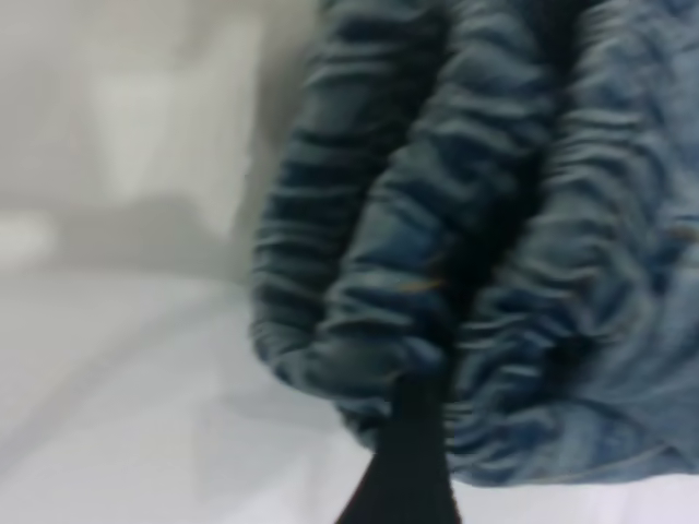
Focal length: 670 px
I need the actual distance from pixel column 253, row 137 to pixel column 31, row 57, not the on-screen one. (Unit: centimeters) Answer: 7.0
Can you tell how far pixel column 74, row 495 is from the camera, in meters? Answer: 0.216
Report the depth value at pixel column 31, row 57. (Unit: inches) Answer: 7.6
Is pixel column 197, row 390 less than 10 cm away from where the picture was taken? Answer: No
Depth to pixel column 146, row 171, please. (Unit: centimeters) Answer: 21.4
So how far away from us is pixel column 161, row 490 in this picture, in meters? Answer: 0.230
